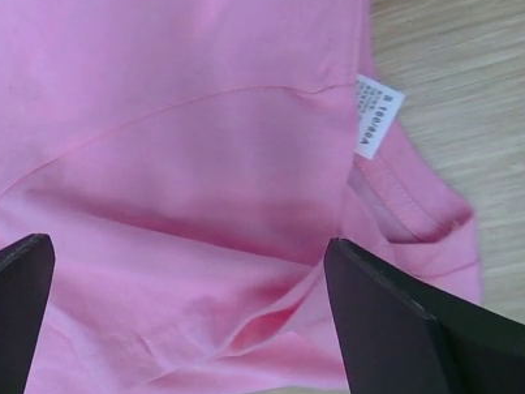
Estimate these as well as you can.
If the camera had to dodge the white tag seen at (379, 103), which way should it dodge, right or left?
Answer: left
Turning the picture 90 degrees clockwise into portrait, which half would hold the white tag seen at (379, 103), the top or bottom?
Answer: bottom
